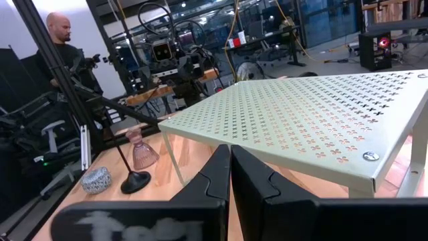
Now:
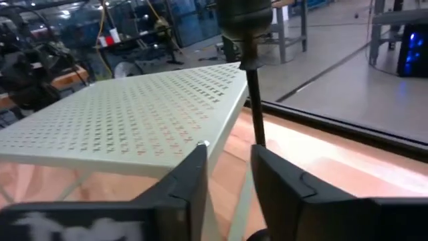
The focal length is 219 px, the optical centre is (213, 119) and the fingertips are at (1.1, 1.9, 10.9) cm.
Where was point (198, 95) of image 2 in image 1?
[354, 104]
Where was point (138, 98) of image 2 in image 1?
[275, 100]
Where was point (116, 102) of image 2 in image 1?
[255, 101]
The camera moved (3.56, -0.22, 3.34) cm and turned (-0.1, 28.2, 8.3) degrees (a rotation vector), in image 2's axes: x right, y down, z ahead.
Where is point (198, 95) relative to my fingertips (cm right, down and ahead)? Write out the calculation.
Match in image 1: (354, 104)
Lens distortion: small
Without the rotation = (354, 104) rotated by (0.1, -28.2, -8.3) degrees = (228, 96)
Disparity in x = 228 − 198 = 30 px
Pixels from centre = 228 − 213 = 15 px
Depth = (focal length × move right − pixels from centre × move ahead) / disparity = (219 × 3.56 − 15 × 3.34) / 30 = (779.64 − 50.1) / 30 = 729.54 / 30 = 24.3 cm
Right of the camera = (x − centre x) × depth / focal length = (198 − 213) × 24.3 / 219 = -1.7 cm
Down from the camera = (y − centre y) × depth / focal length = (95 − 119) × 24.3 / 219 = -2.7 cm
Offset = (right, down, depth) − fingertips = (-1.7, -2.7, 24.3) − (1.1, 1.9, 10.9) = (-2.8, -4.6, 13.4) cm
Between the fingers? no
